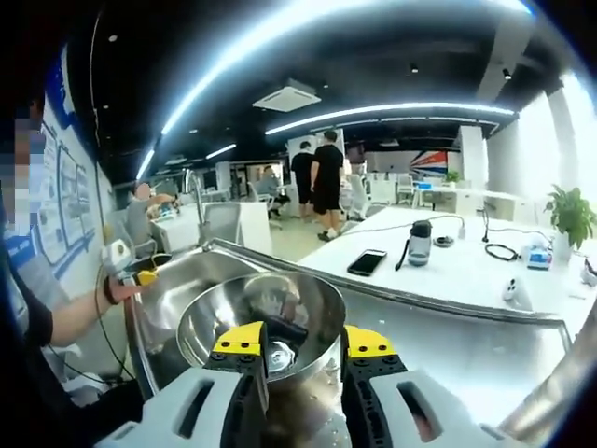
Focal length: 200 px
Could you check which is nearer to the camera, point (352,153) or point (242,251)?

point (242,251)

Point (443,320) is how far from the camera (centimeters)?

25 cm

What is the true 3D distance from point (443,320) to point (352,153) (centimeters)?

376 cm

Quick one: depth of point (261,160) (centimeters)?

500 cm

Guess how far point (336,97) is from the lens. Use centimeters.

306 cm

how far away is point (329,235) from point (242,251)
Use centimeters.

253 cm

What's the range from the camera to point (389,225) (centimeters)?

95 cm

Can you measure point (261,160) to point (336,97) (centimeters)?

269 cm

